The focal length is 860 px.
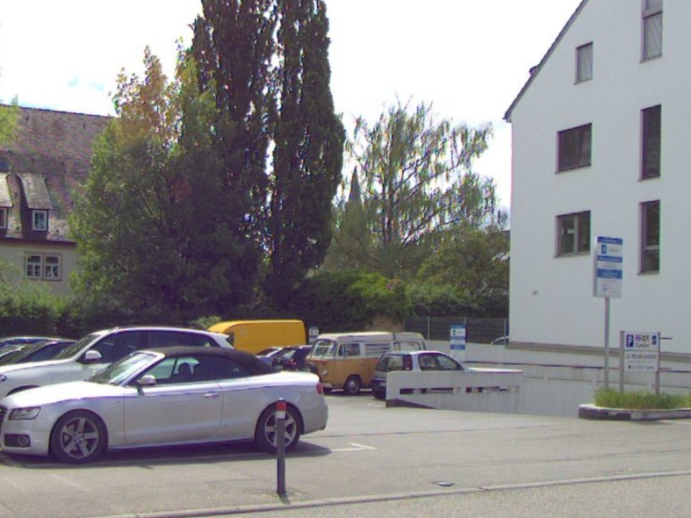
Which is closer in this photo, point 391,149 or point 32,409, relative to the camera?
point 32,409

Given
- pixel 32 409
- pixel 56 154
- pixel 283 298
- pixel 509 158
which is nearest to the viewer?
pixel 32 409

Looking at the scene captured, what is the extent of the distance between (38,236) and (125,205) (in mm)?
21312

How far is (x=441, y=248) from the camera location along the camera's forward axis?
192 feet

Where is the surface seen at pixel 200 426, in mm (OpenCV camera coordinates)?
(-1840, 2036, 10761)

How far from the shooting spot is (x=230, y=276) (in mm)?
47946

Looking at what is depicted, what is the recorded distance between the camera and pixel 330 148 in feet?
168

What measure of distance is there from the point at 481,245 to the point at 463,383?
3228 cm

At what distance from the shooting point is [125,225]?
42342 mm

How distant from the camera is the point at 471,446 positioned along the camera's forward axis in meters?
12.2

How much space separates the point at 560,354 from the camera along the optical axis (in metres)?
35.6

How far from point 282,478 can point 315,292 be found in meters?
39.9

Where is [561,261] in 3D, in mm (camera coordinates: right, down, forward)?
(8181, 160, 36038)

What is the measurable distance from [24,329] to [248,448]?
104 ft

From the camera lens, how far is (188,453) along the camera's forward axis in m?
10.5

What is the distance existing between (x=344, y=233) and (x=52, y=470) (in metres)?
64.7

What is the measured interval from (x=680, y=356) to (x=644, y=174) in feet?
20.8

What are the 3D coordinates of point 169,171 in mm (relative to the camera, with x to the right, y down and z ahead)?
(-8824, -4238, 42950)

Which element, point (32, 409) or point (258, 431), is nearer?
point (32, 409)

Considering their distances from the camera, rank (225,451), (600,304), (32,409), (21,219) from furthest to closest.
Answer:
(21,219) → (600,304) → (225,451) → (32,409)

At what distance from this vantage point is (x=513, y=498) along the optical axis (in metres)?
8.56

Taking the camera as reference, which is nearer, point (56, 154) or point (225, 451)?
point (225, 451)

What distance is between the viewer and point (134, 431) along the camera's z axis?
33.8ft
